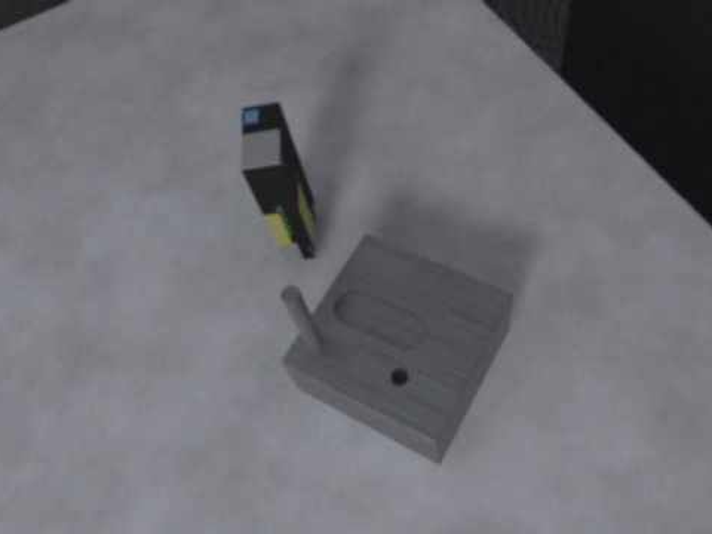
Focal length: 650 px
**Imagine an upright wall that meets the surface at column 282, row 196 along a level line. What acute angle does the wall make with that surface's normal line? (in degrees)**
about 90 deg

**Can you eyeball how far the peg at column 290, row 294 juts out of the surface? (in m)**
about 0.06 m

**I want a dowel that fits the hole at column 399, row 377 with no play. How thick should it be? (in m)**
about 0.01 m

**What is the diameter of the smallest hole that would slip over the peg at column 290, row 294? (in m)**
about 0.01 m

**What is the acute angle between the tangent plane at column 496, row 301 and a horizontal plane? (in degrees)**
about 0 deg

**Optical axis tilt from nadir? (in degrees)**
about 32 deg

